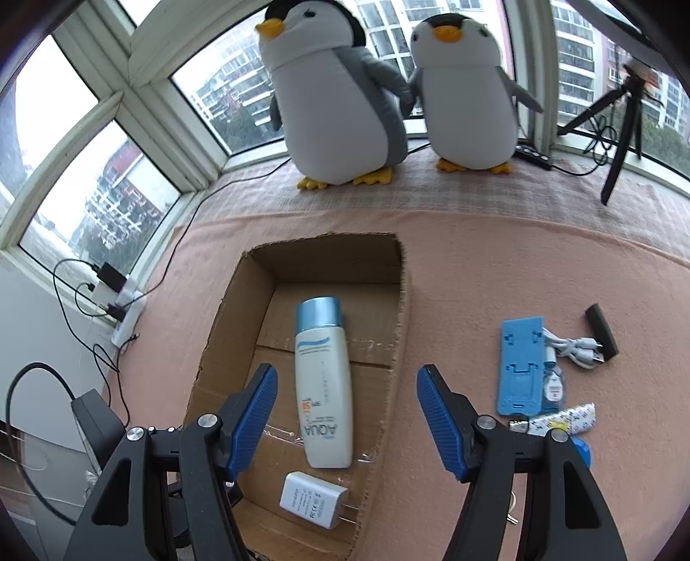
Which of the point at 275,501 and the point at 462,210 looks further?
the point at 462,210

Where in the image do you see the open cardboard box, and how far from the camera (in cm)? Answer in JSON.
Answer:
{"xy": [215, 340], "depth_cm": 22.9}

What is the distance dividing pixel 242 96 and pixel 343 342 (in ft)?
1.73

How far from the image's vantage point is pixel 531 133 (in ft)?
0.86

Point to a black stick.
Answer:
(600, 330)

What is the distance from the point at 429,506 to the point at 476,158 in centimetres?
36.9

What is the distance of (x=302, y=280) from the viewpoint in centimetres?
28.9

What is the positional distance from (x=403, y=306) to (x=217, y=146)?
62.4 cm

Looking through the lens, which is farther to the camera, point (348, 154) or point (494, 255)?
point (348, 154)

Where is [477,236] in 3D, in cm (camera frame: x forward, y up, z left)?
(24.8, 6.6, -13.6)

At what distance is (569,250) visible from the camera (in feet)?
0.66

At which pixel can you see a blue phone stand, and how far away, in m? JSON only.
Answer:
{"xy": [522, 365], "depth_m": 0.167}

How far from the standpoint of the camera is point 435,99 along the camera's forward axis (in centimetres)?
23.0

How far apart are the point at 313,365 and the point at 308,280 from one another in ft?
0.35

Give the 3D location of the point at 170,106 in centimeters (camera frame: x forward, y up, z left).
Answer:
(37.3, 42.7, 39.0)

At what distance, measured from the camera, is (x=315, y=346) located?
211 millimetres

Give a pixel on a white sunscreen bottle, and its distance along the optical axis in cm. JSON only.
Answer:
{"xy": [322, 383], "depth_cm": 19.7}

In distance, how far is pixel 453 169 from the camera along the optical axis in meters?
0.30

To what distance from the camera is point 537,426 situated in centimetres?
14.4

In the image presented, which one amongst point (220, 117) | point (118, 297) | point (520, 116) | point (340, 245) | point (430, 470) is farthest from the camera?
point (220, 117)

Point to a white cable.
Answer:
[569, 347]

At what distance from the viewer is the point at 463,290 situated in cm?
22.8

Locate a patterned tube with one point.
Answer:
(565, 421)
